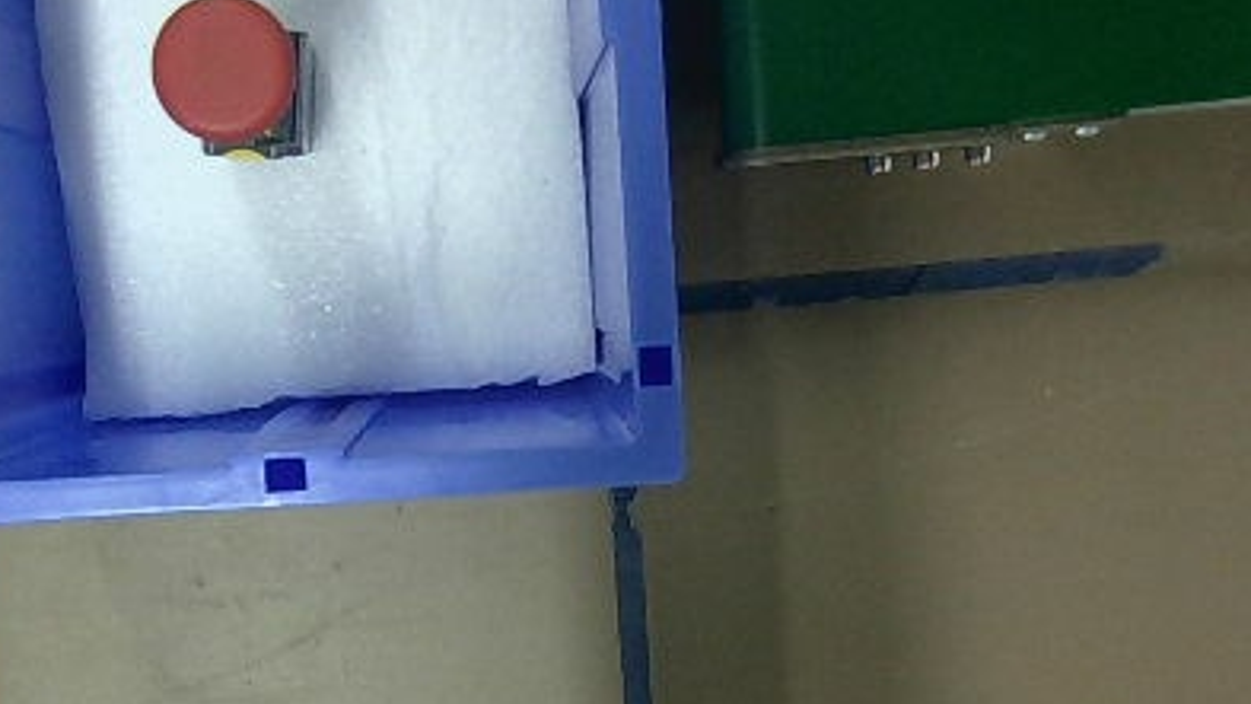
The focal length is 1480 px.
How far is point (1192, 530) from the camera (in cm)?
51.9
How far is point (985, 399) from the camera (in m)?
0.51
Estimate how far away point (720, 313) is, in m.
0.51
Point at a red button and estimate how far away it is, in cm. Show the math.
Location: (221, 49)
Endpoints: (154, 70), (294, 70)
Apparent span = 294 - 154 = 140 px
True span ~ 3.8 cm
Depth = focal length * true span / apparent span = 1480 * 3.8 / 140 = 40.2 cm
